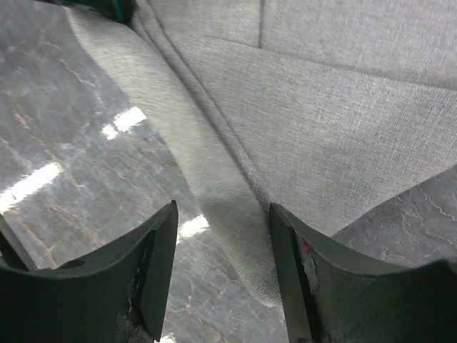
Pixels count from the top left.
[request] Do you have the napkin in sight? (yes/no)
[reply] Yes.
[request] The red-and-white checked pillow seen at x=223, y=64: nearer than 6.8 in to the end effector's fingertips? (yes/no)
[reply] I don't see a red-and-white checked pillow.
